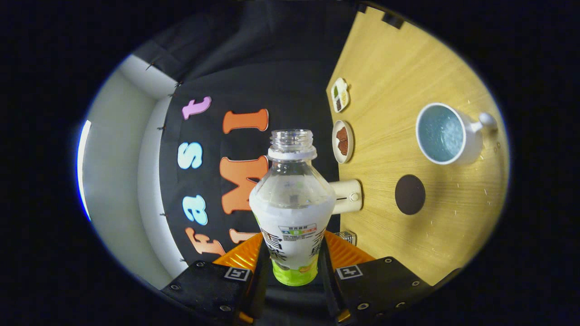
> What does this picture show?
It shows a wide-angle view of a gripper holding a plastic bottle beside a wooden surface with a mug on it and a black area with colorful letters.
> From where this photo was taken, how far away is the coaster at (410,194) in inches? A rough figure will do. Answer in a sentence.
I'd say 10 inches.
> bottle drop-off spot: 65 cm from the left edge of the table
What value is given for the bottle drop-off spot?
The bottle drop-off spot is given as 65 cm from the left edge of the table.
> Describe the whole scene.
A gripper with orange and black fingers holds an open clear plastic bottle with a white label and a green base. To the right is a light wooden surface with a white mug, a dark round disc and a few other small items. To the left, colorful letter shapes lie against a black background.
